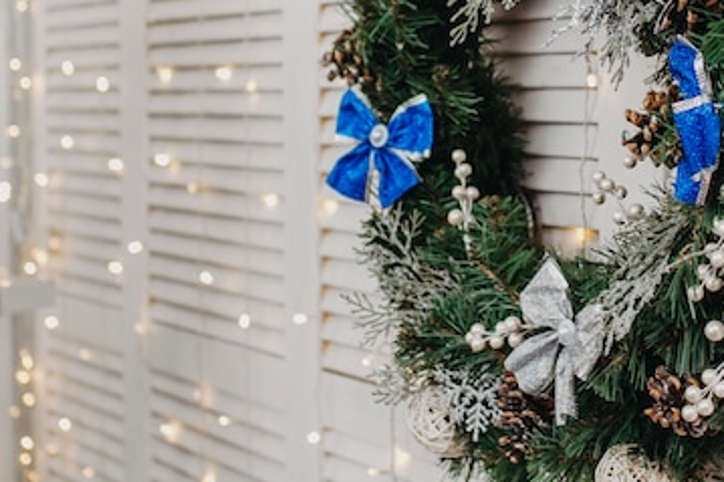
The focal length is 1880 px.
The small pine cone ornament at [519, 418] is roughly 3.2cm across.
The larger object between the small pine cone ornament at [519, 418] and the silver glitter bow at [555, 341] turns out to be the silver glitter bow.
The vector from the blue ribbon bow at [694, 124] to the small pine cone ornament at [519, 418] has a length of 24.1cm.
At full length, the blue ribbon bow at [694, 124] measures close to 9.4cm.
